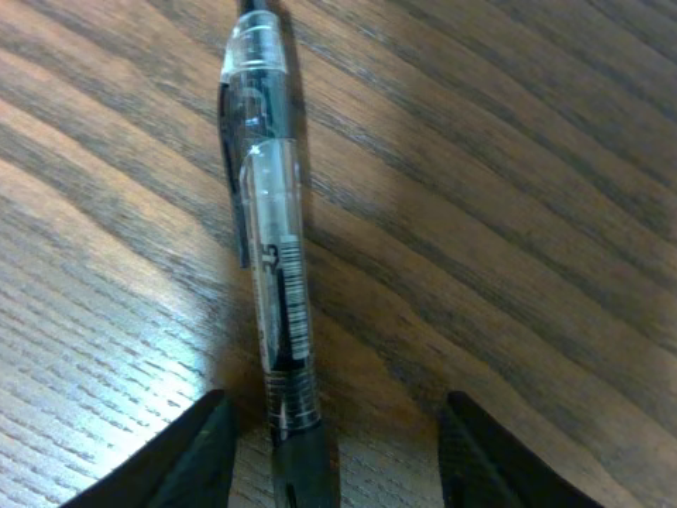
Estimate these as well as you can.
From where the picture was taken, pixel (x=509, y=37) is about ten centimetres away.
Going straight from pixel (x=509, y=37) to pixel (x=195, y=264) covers eight centimetres.
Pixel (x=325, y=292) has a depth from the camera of ten centimetres.
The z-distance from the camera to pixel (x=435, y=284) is ten centimetres.
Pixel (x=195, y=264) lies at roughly ten centimetres from the camera.
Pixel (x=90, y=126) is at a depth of nine centimetres.
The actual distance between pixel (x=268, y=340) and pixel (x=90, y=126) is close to six centimetres.
